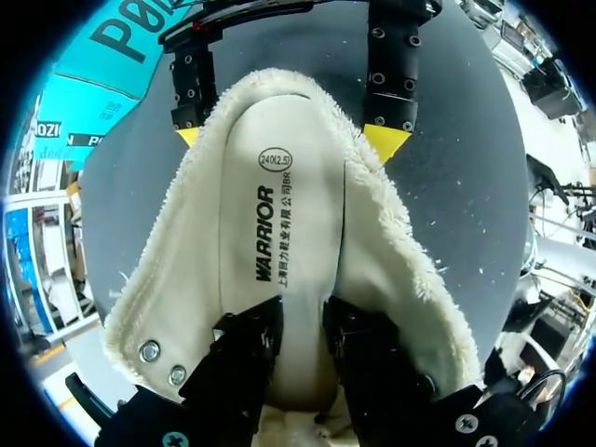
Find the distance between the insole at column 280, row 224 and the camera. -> 9.4 cm.
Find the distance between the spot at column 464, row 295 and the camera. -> 10.1 cm.
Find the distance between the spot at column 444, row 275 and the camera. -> 10.3 cm.
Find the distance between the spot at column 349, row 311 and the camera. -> 8.2 cm.
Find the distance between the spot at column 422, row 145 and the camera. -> 9.8 cm.
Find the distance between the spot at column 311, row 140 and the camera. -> 8.2 cm.
